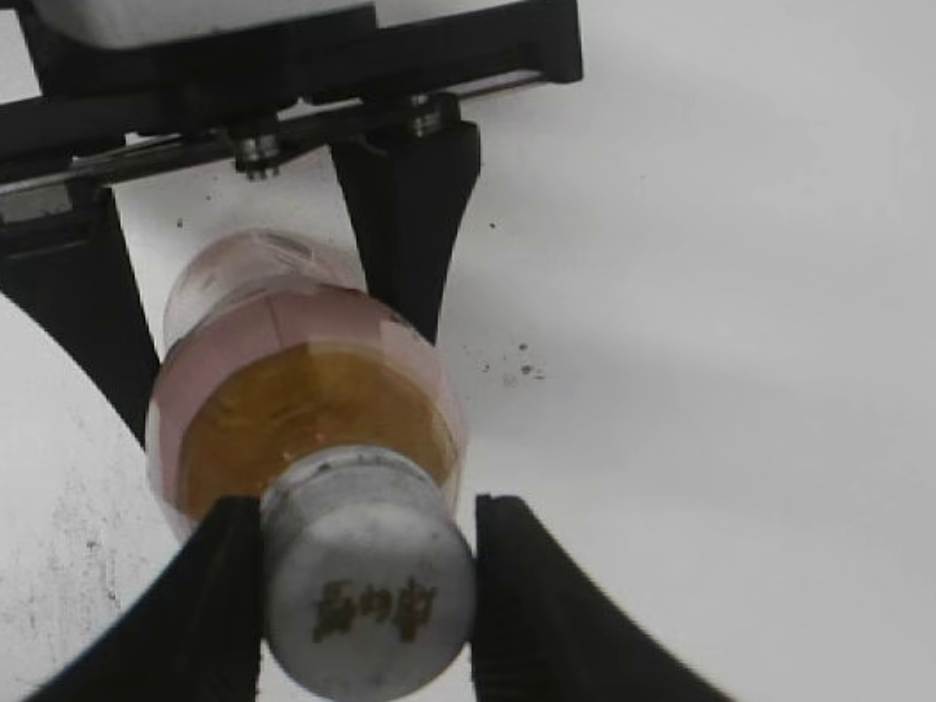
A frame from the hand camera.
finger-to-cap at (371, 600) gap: 0.3 inches
